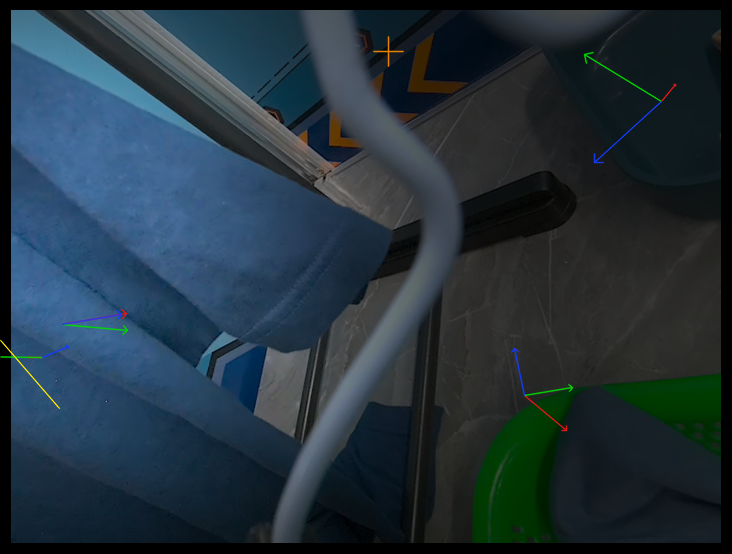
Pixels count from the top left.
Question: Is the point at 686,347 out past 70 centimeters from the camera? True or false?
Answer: False

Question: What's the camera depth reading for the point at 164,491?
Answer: 26.2 centimeters

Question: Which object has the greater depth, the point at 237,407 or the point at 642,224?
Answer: The point at 642,224

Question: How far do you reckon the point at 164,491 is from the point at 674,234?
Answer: 39.2 centimeters

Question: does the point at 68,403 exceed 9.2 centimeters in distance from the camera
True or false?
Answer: True

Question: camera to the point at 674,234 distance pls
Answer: 38.2 centimeters

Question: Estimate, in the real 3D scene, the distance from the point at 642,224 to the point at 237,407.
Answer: 33.6 centimeters

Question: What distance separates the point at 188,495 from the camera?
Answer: 27.5 centimeters

